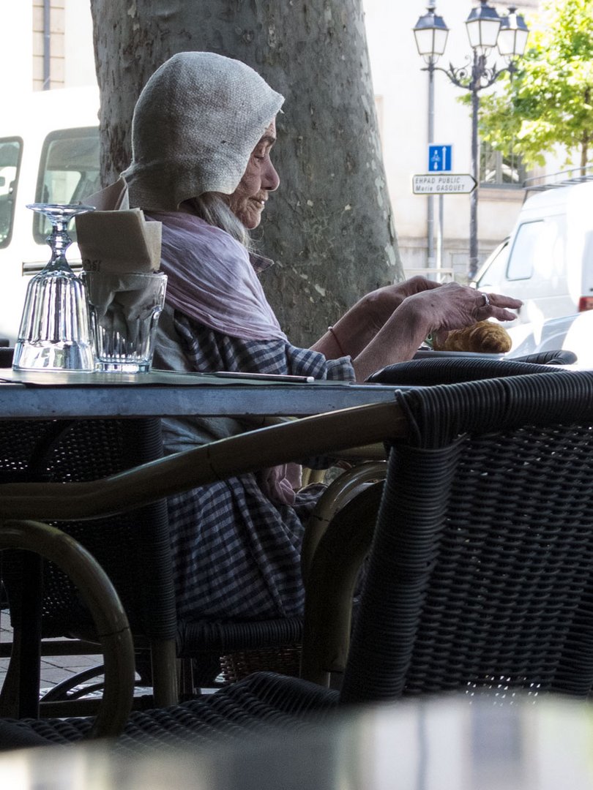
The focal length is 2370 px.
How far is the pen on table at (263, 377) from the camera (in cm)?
362.1
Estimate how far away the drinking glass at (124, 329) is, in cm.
367.0
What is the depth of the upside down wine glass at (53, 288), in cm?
385.6
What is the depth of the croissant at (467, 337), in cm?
551.6
